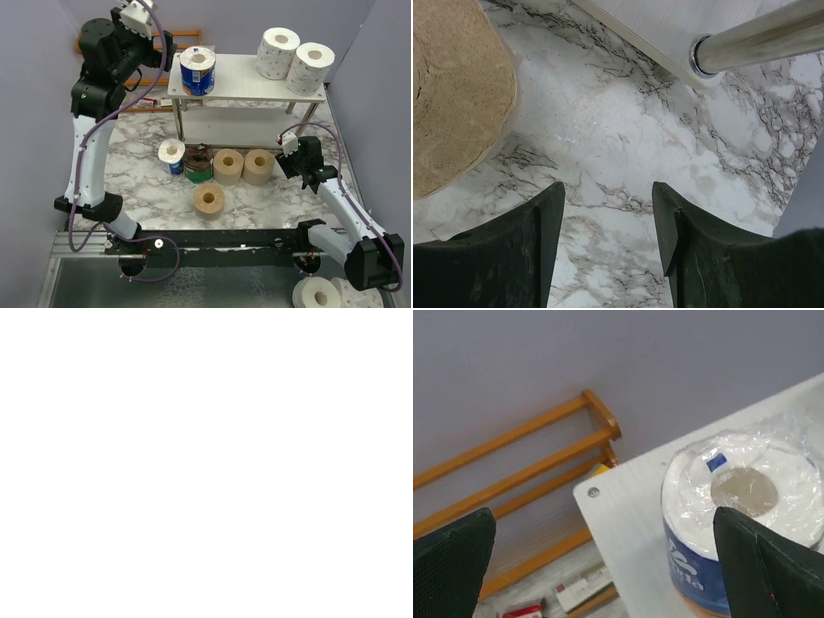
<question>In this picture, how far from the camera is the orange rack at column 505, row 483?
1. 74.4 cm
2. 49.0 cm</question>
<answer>2</answer>
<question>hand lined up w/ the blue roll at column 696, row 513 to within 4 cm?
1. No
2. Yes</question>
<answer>1</answer>
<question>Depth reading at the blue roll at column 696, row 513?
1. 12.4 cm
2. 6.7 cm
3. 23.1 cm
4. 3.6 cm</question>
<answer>3</answer>
